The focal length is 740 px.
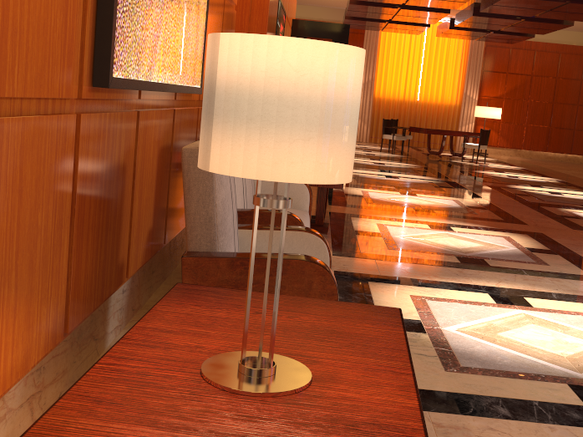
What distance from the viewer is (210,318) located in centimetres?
205

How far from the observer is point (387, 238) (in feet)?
21.8

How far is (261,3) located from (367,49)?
1642 cm

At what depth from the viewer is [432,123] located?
944 inches

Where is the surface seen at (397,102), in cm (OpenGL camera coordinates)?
(345, 377, -2385)

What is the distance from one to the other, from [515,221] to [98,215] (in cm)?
668

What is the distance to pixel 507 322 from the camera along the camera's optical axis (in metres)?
4.29

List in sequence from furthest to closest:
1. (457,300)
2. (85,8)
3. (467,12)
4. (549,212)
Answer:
(467,12)
(549,212)
(457,300)
(85,8)

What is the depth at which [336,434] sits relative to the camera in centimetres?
142

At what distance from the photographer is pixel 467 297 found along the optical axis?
479cm

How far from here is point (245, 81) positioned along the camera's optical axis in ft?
4.68

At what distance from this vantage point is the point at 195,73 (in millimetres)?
4221

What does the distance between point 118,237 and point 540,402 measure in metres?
1.90

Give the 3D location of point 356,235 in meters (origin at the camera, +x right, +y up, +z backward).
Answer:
(0.58, -0.15, -6.67)

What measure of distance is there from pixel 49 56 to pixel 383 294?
300 cm

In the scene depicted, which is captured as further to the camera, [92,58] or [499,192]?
[499,192]

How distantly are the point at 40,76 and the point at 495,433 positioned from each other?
6.61 ft

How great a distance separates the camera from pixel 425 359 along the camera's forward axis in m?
3.51

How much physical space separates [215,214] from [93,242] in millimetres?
466

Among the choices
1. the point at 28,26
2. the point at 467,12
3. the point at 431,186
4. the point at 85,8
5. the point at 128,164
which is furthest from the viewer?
the point at 467,12

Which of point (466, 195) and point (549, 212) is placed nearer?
point (549, 212)

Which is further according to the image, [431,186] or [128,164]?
[431,186]

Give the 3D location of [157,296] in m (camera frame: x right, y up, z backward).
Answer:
(-0.75, -0.43, -4.14)
